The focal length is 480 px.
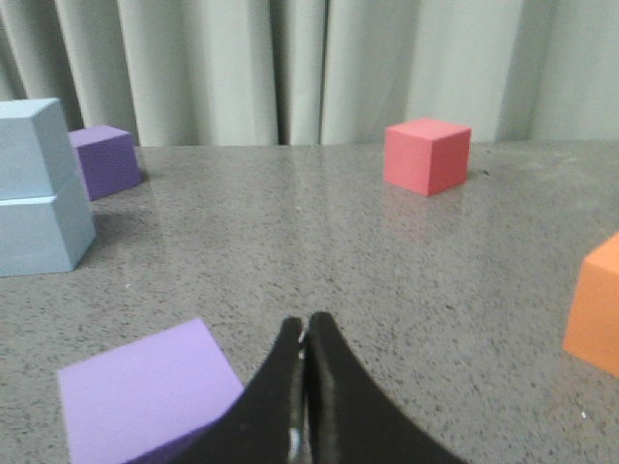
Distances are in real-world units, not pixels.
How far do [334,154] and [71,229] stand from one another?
332 mm

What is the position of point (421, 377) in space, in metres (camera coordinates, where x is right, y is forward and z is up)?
(0.063, 0.264, -0.086)

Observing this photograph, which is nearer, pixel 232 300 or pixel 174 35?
pixel 232 300

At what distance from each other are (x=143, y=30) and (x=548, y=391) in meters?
0.591

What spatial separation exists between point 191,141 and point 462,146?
1.289 ft

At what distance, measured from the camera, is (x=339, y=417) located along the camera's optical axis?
73 millimetres

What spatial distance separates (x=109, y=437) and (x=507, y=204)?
0.399m

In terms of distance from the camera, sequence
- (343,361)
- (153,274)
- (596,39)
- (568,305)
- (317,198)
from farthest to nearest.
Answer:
1. (596,39)
2. (317,198)
3. (153,274)
4. (568,305)
5. (343,361)

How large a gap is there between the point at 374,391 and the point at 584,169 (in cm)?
54.1

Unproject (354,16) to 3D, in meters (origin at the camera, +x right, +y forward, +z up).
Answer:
(0.058, 0.577, 0.245)

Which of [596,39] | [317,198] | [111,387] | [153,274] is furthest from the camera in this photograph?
[596,39]

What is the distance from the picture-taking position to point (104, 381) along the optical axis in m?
0.189

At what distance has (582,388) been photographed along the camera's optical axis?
25.3 cm

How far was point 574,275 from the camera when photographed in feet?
1.136

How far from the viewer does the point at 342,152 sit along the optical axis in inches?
24.25

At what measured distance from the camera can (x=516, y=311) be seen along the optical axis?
0.312m

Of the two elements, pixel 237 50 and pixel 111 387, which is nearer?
pixel 111 387

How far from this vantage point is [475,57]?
59.5 cm

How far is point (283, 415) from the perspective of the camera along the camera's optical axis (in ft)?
0.242

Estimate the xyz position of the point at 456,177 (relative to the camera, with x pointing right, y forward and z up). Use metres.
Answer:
(0.155, 0.496, 0.045)

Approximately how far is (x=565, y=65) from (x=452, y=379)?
1.672ft

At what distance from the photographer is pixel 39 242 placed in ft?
1.197

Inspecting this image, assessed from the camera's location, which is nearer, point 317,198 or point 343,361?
point 343,361
